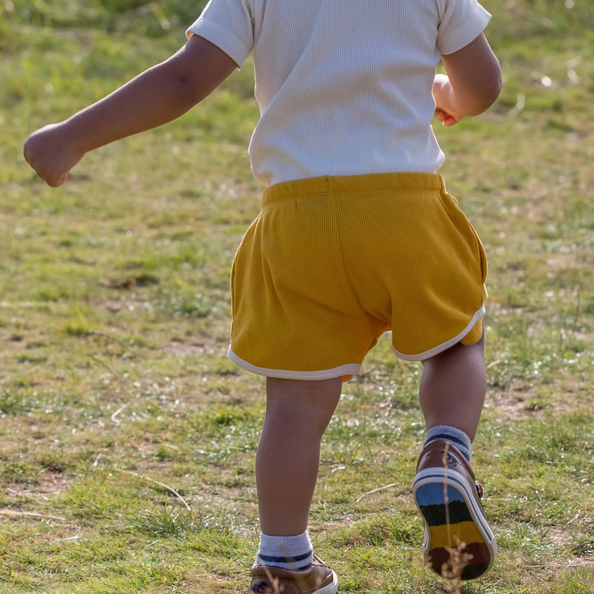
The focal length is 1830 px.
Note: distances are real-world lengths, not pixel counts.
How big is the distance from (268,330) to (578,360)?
2857 mm

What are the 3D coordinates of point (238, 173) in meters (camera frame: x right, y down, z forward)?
(-0.38, -0.81, 11.91)

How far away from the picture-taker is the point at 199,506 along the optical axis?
4.83 m

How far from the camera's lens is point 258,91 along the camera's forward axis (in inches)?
157

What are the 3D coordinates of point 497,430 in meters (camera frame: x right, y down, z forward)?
(0.60, 0.40, 5.50)

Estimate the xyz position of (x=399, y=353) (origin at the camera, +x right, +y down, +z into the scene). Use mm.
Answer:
(215, 118, 3842)

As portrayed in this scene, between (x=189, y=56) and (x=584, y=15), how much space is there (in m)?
15.0

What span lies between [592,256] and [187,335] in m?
2.24

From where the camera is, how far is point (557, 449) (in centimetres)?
513

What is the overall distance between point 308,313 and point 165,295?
179 inches

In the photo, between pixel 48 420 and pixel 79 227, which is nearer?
pixel 48 420

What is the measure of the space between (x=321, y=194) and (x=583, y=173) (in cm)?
786

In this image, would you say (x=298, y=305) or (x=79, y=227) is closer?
(x=298, y=305)

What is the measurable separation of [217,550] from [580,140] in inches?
350

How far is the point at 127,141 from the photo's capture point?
1312 centimetres

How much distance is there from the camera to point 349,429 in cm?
562

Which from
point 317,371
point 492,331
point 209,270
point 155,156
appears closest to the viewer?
point 317,371

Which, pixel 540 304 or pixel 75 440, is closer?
pixel 75 440

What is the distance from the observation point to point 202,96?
3734 mm

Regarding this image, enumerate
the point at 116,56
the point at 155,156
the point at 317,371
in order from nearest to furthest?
the point at 317,371
the point at 155,156
the point at 116,56

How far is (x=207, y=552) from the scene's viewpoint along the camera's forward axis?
14.2 feet

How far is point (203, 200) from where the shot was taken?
11.0 meters

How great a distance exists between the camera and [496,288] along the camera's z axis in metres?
7.97
